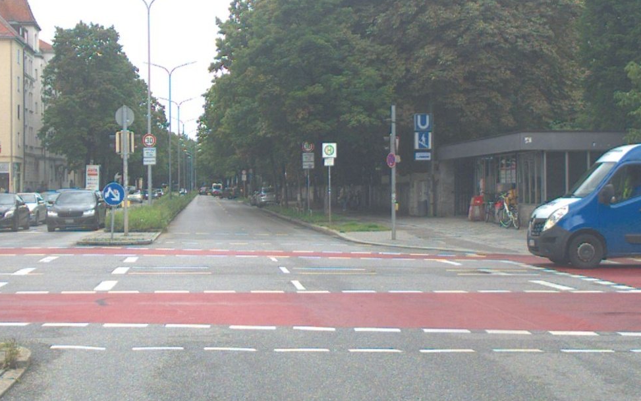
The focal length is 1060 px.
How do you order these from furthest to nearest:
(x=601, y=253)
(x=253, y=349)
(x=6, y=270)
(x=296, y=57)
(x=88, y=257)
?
1. (x=296, y=57)
2. (x=88, y=257)
3. (x=601, y=253)
4. (x=6, y=270)
5. (x=253, y=349)

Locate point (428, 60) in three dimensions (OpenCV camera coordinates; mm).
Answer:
(4701, -5847, 47103)

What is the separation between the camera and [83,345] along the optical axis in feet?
33.1

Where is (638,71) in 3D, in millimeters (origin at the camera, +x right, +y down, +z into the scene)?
(9535, -3710, 32868)

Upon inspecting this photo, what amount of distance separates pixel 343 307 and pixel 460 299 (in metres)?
1.96

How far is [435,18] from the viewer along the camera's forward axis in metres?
46.2

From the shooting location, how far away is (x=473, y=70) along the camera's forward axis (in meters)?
46.4

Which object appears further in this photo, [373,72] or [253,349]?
[373,72]

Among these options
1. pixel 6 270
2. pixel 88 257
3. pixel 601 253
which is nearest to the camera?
pixel 6 270

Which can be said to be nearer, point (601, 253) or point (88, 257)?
point (601, 253)

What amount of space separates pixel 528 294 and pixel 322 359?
6721mm

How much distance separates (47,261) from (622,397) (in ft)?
51.8

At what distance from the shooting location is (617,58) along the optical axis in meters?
39.6

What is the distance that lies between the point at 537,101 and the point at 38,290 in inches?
1409

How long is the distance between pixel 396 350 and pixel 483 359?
907 mm

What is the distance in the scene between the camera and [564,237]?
21.8 m

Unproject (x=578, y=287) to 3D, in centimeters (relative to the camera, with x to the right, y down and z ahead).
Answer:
(399, 129, 1697)

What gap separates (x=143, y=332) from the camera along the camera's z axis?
1118 centimetres

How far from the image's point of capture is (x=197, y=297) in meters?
15.0

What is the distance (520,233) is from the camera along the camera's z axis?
110ft

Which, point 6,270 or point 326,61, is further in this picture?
point 326,61

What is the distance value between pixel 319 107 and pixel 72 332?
36.0 meters

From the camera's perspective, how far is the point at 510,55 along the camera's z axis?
47805mm
